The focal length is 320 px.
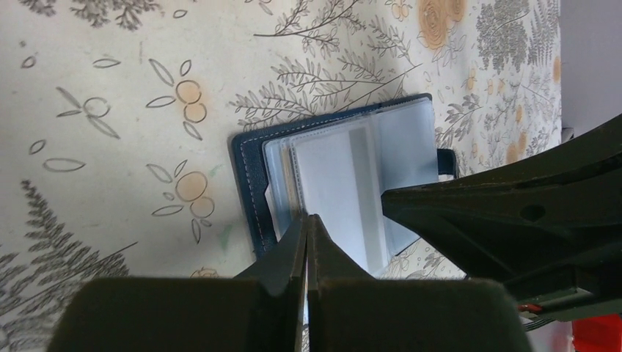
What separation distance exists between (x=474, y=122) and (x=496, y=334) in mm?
304

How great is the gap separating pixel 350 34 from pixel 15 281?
0.179 metres

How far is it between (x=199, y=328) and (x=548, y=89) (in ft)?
1.850

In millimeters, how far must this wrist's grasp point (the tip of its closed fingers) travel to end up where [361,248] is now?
52

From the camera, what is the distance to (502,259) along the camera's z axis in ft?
0.535

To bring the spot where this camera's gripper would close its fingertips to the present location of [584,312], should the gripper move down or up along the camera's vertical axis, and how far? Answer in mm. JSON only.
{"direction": "down", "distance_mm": 42}

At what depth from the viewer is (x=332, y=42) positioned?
0.169m

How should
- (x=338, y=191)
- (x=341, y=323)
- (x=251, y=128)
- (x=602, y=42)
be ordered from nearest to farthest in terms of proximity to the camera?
(x=341, y=323), (x=251, y=128), (x=338, y=191), (x=602, y=42)

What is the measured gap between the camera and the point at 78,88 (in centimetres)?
9.9

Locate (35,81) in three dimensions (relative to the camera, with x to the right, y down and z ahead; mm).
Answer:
(-82, -29, 92)

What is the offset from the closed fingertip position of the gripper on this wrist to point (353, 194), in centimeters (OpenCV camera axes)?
(2.5, -1.0, 2.9)

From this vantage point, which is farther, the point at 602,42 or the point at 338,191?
the point at 602,42

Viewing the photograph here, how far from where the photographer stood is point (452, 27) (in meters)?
0.252

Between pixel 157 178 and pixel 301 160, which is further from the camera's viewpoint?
pixel 301 160

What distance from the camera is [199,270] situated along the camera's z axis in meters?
0.130

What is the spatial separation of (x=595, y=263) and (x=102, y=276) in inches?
7.66

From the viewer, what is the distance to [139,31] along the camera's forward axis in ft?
0.357

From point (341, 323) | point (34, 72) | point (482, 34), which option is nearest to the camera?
point (341, 323)

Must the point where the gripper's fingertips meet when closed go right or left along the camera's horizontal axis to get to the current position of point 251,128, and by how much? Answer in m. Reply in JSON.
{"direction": "left", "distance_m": 0.025}

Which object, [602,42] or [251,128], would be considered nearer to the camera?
[251,128]

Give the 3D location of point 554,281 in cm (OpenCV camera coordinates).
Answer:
(11.2, 4.7, 14.4)

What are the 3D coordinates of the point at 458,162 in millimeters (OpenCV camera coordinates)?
(130, -15, 279)

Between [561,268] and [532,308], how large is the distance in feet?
0.103

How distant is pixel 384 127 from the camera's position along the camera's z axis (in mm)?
196

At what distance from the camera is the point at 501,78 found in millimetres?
330

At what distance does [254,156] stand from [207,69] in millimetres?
41

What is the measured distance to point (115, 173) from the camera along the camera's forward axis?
10.8cm
